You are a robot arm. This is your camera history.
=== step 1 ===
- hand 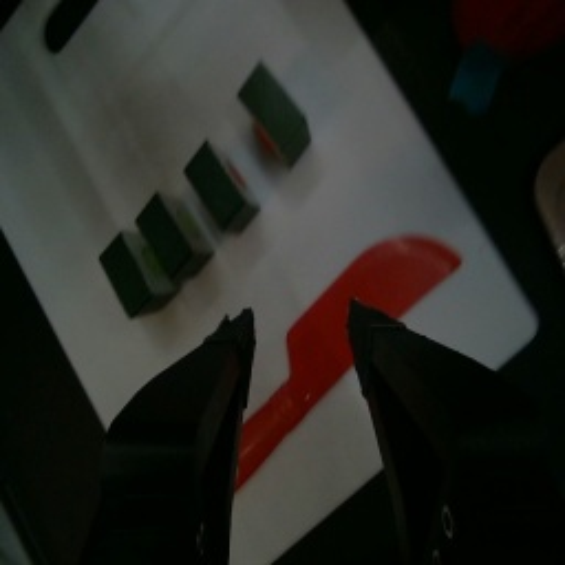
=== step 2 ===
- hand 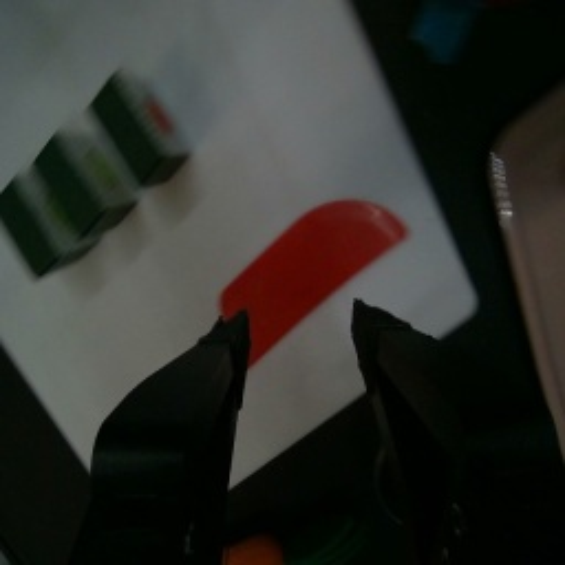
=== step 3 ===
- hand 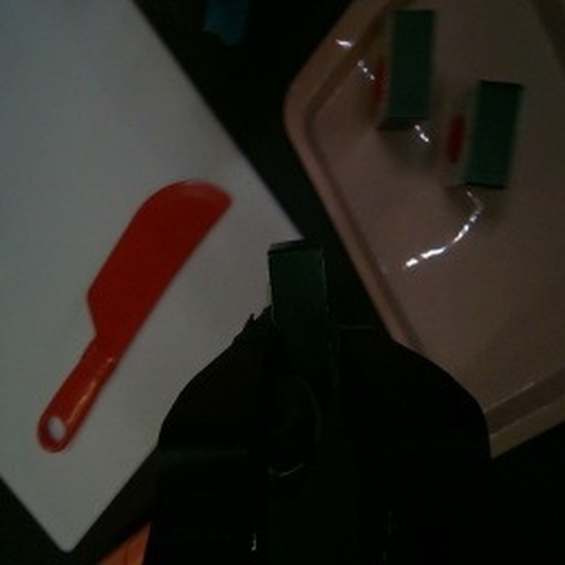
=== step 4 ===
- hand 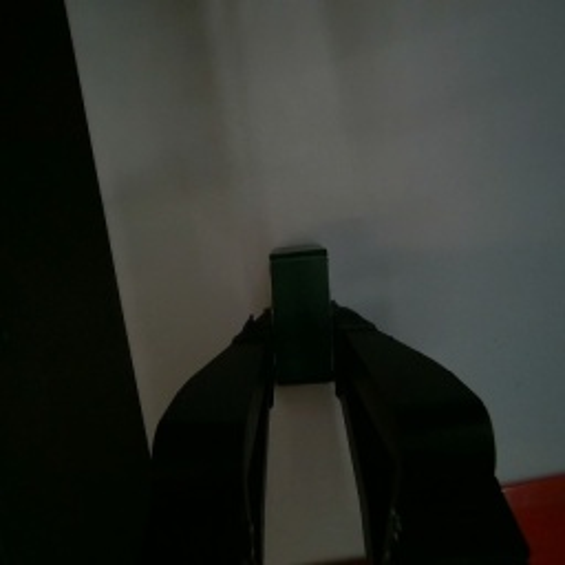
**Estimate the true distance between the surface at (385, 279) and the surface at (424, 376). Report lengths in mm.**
77 mm

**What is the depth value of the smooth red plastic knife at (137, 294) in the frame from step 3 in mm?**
228 mm

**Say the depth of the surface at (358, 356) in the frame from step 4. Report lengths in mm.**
99 mm

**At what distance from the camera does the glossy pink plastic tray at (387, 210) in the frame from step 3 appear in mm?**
206 mm

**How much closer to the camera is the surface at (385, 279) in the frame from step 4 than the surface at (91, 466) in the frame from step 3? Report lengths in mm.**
96 mm

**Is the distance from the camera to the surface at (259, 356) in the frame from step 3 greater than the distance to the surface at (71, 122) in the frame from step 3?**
Nope

